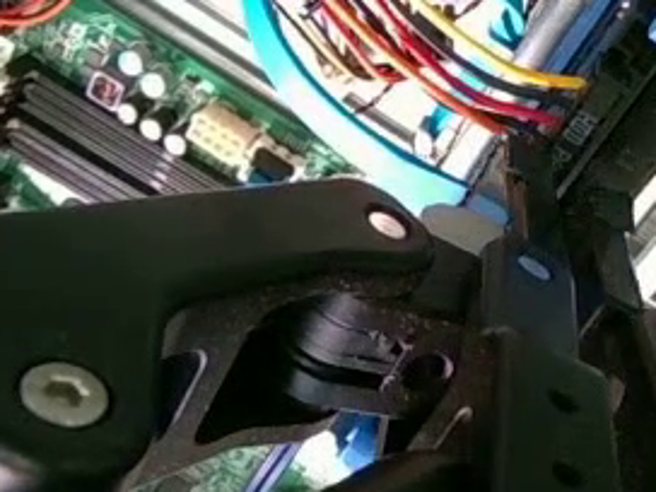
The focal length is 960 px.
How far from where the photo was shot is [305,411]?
0.365 feet

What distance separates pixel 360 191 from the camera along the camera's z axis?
11.7 centimetres

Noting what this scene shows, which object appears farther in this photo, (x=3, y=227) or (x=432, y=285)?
(x=432, y=285)

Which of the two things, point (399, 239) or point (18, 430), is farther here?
point (399, 239)

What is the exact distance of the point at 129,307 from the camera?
8.5cm

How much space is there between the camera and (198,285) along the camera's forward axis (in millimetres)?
92

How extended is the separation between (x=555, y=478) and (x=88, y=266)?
0.045m

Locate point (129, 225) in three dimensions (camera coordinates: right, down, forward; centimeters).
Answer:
(-1.8, -0.2, 9.5)

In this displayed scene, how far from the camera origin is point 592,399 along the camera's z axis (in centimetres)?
9.1

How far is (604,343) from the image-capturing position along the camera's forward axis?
0.130 metres

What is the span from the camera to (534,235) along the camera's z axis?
0.431 feet

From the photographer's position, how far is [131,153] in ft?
1.142

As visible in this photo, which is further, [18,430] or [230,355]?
[230,355]

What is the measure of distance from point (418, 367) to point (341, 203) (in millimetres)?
22

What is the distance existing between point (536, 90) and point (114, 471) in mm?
102

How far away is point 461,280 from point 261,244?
3.0 cm

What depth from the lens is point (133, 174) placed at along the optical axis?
0.354 metres

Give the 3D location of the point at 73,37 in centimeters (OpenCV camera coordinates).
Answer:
(-8.4, -7.0, 34.3)

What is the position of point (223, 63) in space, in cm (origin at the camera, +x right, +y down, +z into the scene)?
(-3.4, -6.1, 33.6)

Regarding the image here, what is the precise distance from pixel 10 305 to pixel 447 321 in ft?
0.167

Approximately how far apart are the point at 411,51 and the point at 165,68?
199mm
